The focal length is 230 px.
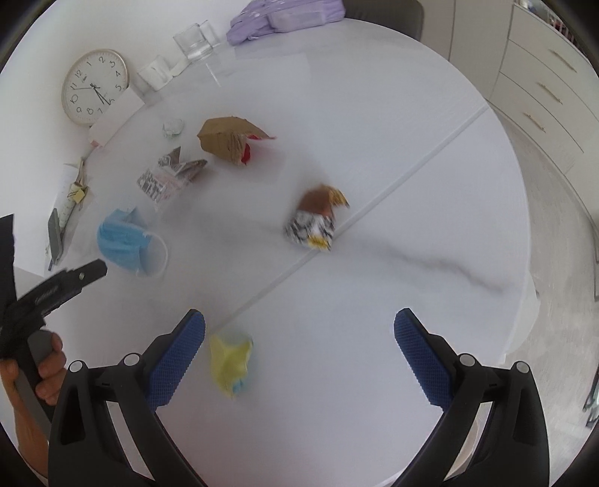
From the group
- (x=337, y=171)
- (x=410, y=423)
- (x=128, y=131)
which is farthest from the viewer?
(x=128, y=131)

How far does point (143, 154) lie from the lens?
0.353m

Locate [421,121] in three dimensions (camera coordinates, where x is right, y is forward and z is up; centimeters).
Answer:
(15.4, 23.0, 15.8)

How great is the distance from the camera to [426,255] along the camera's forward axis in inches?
7.32

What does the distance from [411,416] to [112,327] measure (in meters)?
0.395

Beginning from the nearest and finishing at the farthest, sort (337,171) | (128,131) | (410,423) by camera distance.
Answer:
(410,423)
(337,171)
(128,131)

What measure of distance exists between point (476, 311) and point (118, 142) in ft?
2.510

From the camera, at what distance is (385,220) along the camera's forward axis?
0.205 meters

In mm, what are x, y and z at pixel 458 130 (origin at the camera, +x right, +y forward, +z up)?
(204, 215, 149)

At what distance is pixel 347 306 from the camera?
0.624 ft

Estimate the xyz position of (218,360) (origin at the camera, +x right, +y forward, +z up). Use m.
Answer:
(-0.072, 0.180, -0.101)

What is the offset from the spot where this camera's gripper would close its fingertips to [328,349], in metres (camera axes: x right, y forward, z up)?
(0.024, 0.054, -0.051)

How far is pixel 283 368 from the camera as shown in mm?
186

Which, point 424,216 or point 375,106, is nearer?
point 424,216

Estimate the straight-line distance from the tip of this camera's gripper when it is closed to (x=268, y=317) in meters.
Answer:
0.084

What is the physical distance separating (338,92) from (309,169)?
148mm

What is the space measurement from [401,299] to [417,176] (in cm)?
12.7

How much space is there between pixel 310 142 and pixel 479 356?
291 mm

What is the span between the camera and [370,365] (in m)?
0.170

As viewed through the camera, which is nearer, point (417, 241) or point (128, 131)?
point (417, 241)

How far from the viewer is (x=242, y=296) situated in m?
0.216

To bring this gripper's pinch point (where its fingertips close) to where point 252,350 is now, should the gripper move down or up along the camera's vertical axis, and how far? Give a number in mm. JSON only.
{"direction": "down", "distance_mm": 59}

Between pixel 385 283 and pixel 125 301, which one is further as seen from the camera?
pixel 125 301

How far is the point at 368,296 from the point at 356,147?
162mm

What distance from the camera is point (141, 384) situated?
2.10 inches

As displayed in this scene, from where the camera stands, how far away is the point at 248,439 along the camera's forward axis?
16.8cm

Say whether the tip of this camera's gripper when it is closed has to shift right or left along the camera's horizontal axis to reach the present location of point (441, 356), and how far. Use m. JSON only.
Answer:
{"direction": "right", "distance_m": 0.051}
